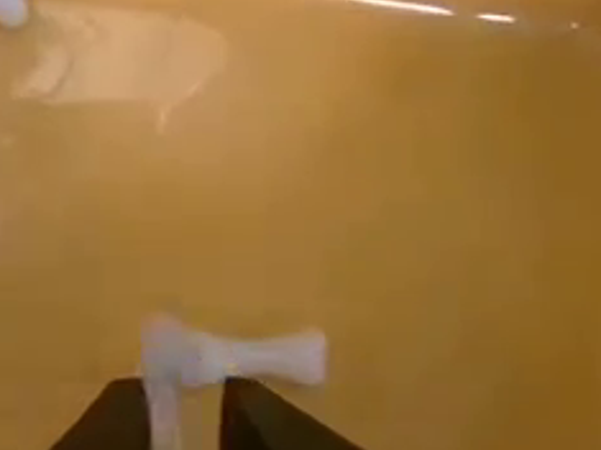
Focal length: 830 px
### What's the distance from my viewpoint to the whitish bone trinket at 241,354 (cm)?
Around 14.1 cm.

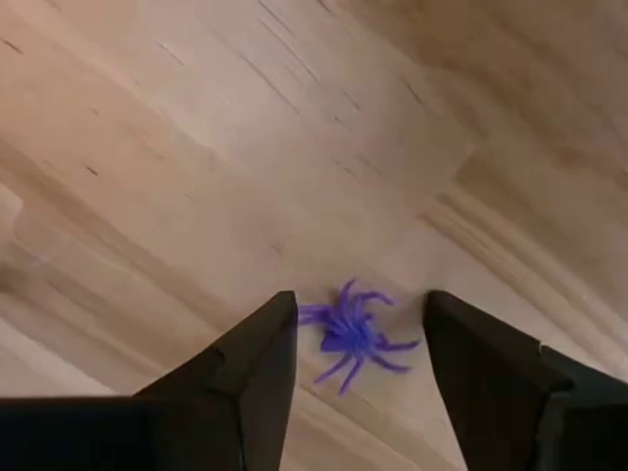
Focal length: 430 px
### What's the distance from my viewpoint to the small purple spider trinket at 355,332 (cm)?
Around 10.6 cm.

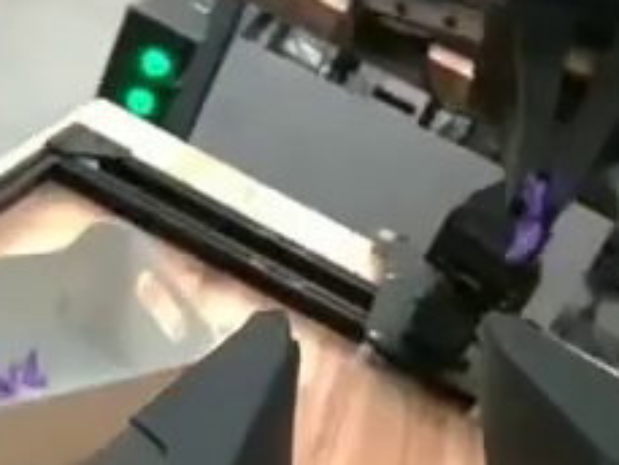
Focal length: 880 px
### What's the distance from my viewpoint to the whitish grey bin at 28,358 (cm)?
Around 56.5 cm.

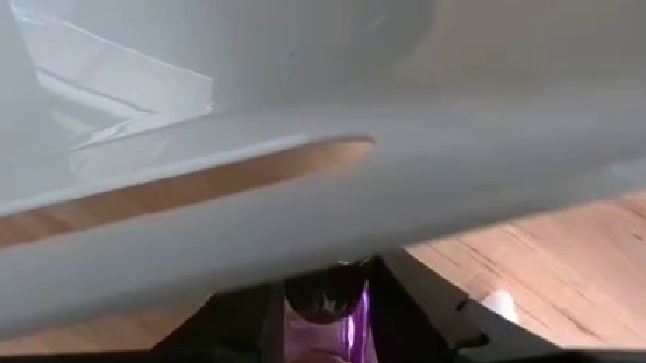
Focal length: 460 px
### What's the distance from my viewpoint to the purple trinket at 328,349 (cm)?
Around 10.9 cm.

